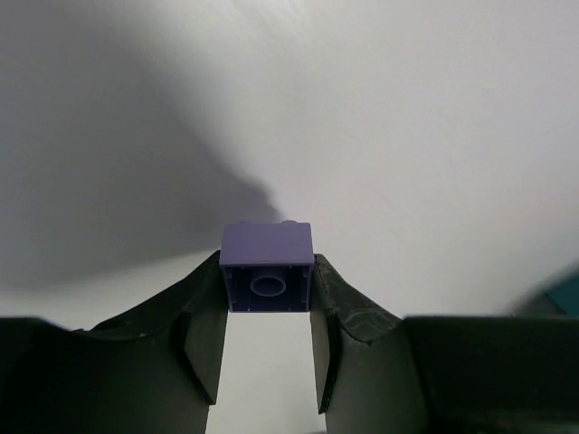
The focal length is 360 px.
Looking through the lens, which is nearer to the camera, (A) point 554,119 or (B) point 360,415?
(B) point 360,415

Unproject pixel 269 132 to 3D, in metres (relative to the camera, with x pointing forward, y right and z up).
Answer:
(0.126, -0.005, 0.031)

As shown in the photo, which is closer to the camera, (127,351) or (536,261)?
(127,351)

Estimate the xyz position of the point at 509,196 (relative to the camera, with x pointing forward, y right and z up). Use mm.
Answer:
(252, 162, 17)

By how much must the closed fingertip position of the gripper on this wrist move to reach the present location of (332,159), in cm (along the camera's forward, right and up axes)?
(0.0, 2.6, 4.2)

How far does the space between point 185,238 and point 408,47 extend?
0.111 metres

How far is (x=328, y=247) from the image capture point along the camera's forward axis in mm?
199

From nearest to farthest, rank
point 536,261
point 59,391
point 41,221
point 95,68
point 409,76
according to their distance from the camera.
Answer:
point 59,391, point 95,68, point 41,221, point 409,76, point 536,261

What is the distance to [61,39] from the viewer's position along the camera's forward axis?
83 millimetres

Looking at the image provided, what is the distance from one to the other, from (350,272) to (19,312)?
175 mm

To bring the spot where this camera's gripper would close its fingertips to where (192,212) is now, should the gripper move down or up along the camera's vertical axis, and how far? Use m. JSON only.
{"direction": "up", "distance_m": 0.020}

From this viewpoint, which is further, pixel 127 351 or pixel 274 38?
pixel 274 38

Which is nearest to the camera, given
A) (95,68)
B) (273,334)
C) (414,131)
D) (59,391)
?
(59,391)

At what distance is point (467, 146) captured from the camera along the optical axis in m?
0.184

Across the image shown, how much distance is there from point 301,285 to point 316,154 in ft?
0.172

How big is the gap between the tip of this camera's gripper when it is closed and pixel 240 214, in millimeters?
23

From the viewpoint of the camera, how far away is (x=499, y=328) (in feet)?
0.108

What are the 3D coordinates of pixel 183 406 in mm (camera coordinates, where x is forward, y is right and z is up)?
(81, -23, -43)

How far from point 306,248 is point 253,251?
1.8 cm

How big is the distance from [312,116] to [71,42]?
76 millimetres

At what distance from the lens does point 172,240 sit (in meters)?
0.144

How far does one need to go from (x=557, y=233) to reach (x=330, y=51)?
1.252 feet

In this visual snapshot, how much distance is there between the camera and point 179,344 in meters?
0.077

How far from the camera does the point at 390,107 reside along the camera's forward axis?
0.142 metres

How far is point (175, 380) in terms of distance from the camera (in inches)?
2.95

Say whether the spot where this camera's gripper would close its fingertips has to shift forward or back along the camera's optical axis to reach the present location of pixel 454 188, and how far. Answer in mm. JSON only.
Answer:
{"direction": "forward", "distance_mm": 60}

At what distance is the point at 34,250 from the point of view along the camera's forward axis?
12.1 centimetres
